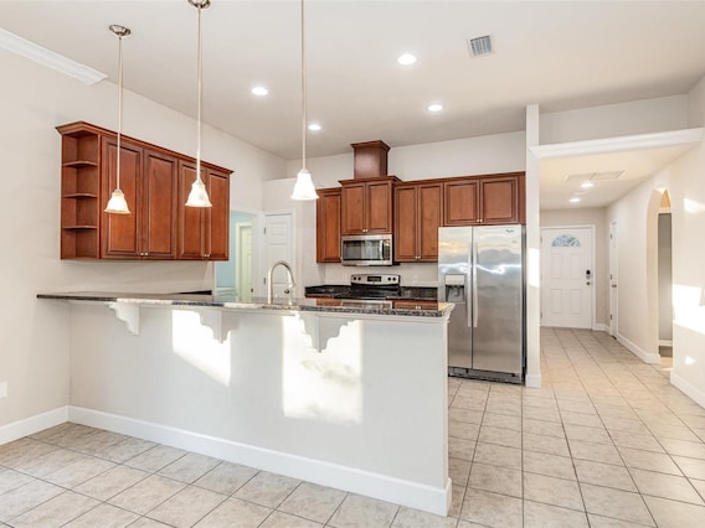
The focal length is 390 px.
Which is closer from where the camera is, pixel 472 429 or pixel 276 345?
pixel 276 345

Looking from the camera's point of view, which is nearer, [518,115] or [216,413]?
[216,413]

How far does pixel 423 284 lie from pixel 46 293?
4.11 m

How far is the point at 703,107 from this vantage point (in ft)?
11.6

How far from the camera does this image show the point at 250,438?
2577mm

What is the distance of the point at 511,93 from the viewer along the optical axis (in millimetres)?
3882

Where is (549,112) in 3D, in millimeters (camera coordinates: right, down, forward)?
(2220, -1712, 4357)

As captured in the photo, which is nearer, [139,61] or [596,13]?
[596,13]

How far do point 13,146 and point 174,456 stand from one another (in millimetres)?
2591

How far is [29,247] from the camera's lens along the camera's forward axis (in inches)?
122

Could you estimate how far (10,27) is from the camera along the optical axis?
2863 millimetres

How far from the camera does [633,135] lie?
3776mm

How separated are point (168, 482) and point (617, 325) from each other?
715 cm

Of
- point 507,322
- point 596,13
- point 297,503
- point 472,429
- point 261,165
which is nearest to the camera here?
point 297,503

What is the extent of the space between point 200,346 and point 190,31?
227cm

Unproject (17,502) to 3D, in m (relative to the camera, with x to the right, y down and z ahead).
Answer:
(-1.85, 1.32, 2.22)

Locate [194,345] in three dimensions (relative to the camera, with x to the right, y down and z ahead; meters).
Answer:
(-1.10, 0.57, 2.76)

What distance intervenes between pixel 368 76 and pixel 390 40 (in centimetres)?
58

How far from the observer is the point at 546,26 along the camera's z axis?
9.14ft

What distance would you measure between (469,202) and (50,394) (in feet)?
15.2

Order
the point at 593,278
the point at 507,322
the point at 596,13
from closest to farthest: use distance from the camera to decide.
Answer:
the point at 596,13 → the point at 507,322 → the point at 593,278

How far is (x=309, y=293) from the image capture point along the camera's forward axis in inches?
226

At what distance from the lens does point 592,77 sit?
11.6 ft
